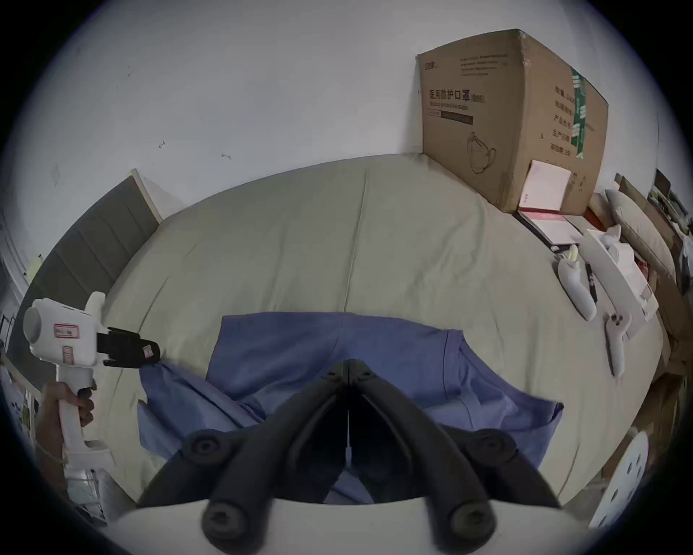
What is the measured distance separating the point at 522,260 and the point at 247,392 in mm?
499

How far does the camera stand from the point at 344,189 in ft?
1.865

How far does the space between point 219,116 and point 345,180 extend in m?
0.678

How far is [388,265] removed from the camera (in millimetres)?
328

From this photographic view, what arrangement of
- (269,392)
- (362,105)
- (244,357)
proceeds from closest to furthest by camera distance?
1. (269,392)
2. (244,357)
3. (362,105)

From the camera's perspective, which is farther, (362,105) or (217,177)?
(217,177)

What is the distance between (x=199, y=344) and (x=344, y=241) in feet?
1.045

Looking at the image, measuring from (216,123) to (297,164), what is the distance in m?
0.448

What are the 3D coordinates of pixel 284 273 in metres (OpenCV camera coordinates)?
(-0.107, -0.008, 0.349)

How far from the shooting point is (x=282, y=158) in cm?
80.3

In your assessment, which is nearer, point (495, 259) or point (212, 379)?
point (212, 379)

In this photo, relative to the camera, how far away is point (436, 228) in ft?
1.259

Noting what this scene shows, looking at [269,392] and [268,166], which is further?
[268,166]

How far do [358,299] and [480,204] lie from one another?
0.433 meters

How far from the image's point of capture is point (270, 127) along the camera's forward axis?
0.687m

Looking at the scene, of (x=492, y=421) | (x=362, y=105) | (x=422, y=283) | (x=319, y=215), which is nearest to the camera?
(x=492, y=421)

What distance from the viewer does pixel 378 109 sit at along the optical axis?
26.67 inches

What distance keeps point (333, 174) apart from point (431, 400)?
727 millimetres

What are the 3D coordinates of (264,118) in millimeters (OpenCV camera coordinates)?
(-348, -677, 654)

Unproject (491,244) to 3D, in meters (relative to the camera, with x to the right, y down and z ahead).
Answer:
(0.285, -0.066, 0.334)

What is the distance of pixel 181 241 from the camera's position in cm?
54.7

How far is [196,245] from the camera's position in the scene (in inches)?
19.48

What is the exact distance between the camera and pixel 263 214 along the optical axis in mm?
537
